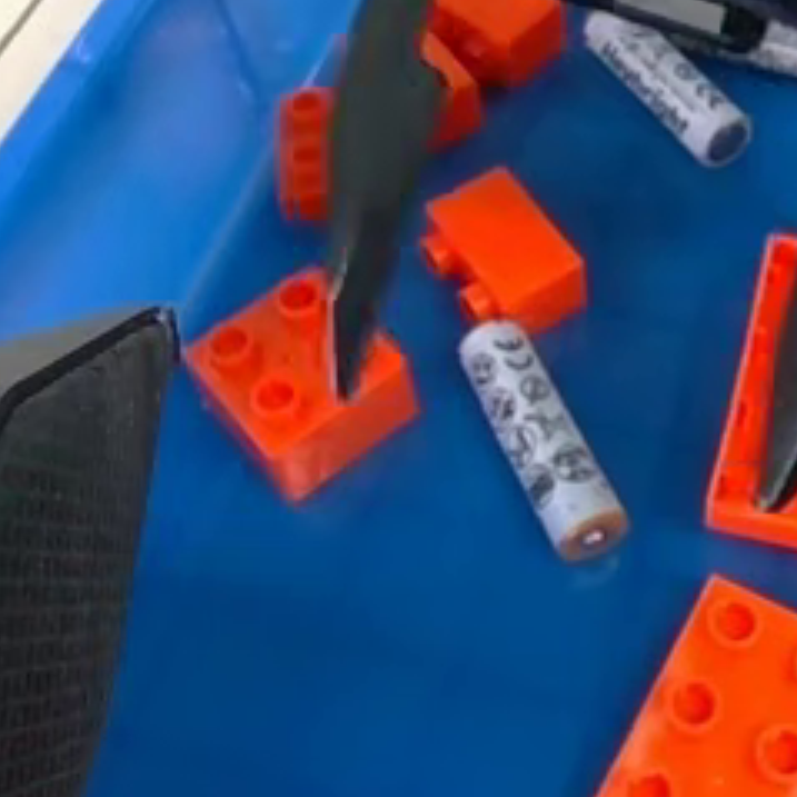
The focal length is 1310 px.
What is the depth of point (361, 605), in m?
0.226
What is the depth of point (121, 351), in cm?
9.0
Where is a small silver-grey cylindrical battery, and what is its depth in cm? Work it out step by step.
Pixel: (541, 438)
Opposite edges: (477, 326), (602, 551)
Size in pixels = √((602 − 477)² + (551 − 326)²) = 257 px
True size ≈ 4.6 cm
Distance = focal length × true size ÷ size in pixels = 1310 × 4.6 ÷ 257 = 23.4 cm
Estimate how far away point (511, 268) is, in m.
0.247
